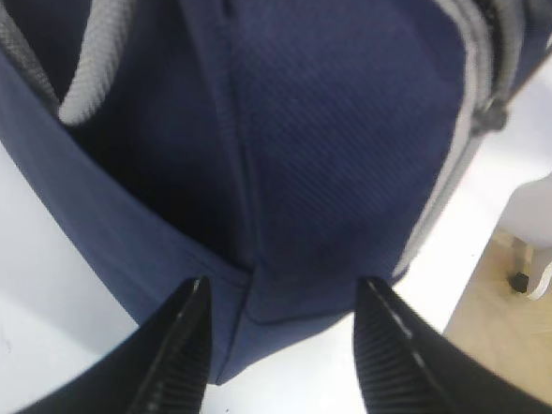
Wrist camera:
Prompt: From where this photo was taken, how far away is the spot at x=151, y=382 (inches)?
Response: 2.9 inches

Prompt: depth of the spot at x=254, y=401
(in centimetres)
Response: 27.2 centimetres

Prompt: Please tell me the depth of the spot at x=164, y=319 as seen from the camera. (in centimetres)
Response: 9.3 centimetres

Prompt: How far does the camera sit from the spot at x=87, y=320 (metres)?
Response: 0.253 metres

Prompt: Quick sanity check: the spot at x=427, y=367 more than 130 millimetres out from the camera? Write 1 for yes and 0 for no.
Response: 0

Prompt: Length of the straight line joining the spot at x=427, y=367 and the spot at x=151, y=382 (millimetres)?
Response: 45 millimetres

